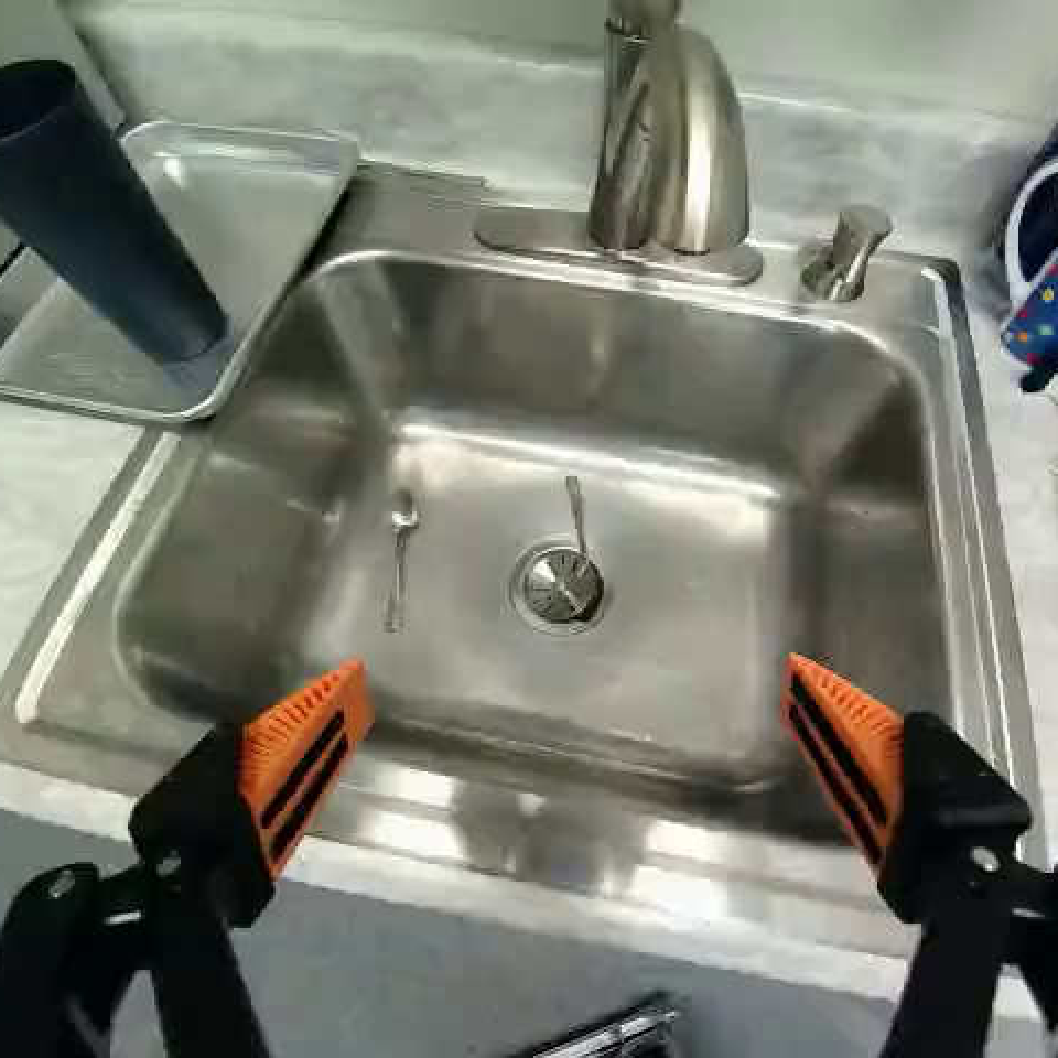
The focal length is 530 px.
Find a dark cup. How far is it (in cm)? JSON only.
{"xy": [25, 159], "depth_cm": 26.7}
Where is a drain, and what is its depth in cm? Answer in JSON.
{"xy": [558, 585], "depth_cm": 58.4}
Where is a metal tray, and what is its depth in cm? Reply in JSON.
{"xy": [250, 197], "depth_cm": 49.6}
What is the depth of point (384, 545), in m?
0.579
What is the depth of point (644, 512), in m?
0.613
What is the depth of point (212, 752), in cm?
12.0
